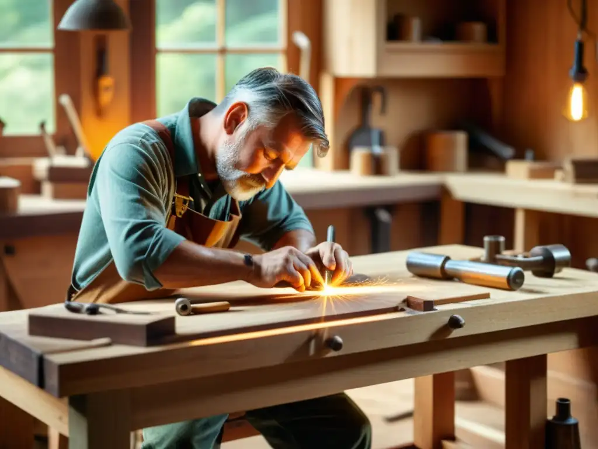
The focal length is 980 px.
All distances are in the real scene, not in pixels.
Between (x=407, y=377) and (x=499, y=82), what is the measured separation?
9.91 feet

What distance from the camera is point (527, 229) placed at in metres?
4.34

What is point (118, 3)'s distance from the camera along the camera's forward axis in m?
4.36

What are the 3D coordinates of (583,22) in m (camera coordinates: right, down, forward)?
(1.31, -0.93, 4.51)

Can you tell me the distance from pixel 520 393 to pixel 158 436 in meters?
1.07

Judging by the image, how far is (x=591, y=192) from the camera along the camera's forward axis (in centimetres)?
396

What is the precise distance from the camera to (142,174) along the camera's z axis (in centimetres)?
246

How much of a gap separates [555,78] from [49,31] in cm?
241

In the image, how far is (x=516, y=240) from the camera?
4.39 meters

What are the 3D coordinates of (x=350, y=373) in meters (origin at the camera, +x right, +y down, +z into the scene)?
(0.12, 0.36, 2.37)

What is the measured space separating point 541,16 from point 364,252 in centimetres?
146

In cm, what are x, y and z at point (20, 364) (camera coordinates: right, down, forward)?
(-59, 29, 206)

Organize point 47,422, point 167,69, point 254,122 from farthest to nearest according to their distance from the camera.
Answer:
point 167,69 > point 254,122 > point 47,422

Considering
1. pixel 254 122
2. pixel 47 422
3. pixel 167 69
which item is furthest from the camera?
pixel 167 69

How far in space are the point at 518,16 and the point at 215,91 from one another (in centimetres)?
160

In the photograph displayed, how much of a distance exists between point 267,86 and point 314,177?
2094mm

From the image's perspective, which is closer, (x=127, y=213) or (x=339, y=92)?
(x=127, y=213)

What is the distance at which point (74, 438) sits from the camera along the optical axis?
2008 millimetres

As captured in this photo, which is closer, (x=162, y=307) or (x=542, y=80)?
(x=162, y=307)

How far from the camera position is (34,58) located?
4.25m

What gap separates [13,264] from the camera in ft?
11.8

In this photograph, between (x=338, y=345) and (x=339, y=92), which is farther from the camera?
(x=339, y=92)

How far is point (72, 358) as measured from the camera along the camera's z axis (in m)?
1.95
